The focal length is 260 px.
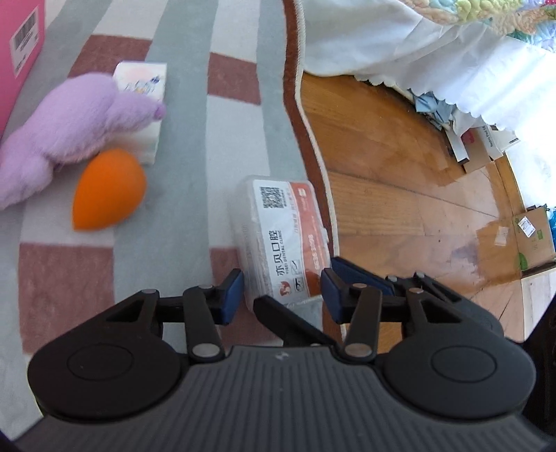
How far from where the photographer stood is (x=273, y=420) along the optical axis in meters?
0.040

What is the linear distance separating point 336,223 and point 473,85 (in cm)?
42.1

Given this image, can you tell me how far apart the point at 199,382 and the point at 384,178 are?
12.99 inches

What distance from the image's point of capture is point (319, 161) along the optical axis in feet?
0.833

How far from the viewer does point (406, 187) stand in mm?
356

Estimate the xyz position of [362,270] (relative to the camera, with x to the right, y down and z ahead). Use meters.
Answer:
(0.056, 0.038, 0.169)

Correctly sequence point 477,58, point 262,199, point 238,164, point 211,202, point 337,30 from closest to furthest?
point 262,199
point 211,202
point 238,164
point 337,30
point 477,58

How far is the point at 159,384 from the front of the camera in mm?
46

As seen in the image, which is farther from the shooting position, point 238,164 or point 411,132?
point 411,132

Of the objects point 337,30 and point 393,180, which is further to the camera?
point 393,180

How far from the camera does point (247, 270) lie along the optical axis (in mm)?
156

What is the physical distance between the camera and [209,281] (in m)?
0.160

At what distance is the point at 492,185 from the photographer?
977 millimetres

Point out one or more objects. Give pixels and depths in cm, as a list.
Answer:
- purple plush toy (70, 129): 9.4 cm
- orange egg-shaped sponge (108, 190): 11.4 cm
- rug (222, 139): 20.2 cm
- white tissue pack (142, 82): 15.2 cm

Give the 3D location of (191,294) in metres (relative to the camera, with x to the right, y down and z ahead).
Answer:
(-0.034, 0.031, 0.093)

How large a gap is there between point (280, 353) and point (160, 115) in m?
0.122

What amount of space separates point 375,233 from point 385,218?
0.113ft

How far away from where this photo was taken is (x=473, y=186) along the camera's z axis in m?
0.650
